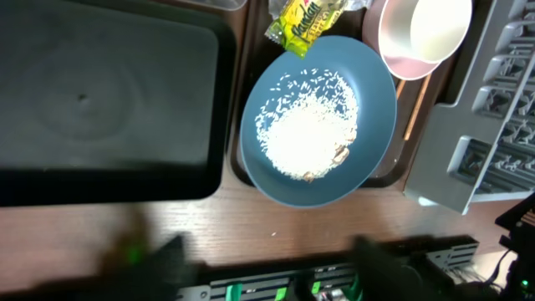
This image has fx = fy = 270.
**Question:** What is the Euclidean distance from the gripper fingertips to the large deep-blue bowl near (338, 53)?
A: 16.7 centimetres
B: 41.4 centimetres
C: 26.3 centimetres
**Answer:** C

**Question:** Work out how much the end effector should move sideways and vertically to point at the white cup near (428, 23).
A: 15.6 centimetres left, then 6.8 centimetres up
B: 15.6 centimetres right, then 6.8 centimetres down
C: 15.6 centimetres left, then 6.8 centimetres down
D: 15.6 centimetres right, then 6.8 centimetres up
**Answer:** D

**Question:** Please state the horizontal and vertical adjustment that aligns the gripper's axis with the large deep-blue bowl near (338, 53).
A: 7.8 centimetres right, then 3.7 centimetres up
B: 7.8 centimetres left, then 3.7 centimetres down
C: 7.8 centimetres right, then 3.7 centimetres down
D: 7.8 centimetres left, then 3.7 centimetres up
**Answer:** A

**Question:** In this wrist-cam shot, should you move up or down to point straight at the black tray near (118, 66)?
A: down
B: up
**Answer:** B

